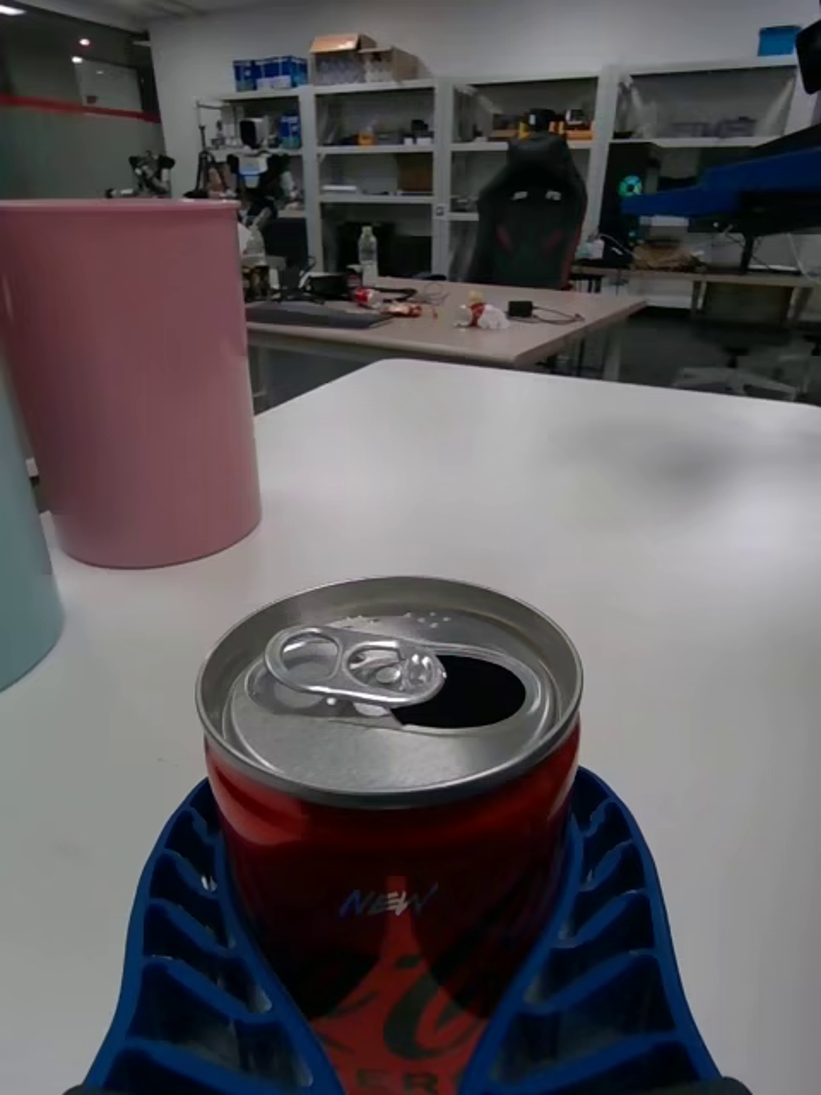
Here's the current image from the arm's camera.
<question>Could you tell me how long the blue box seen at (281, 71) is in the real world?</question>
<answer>I'd guess 477 mm.</answer>
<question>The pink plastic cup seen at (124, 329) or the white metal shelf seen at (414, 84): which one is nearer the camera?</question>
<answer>The pink plastic cup is nearer.</answer>
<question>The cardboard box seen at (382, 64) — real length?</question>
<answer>Roughly 487 mm at its longest.</answer>
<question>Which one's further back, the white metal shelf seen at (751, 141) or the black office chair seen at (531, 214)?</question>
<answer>Probably the white metal shelf.</answer>
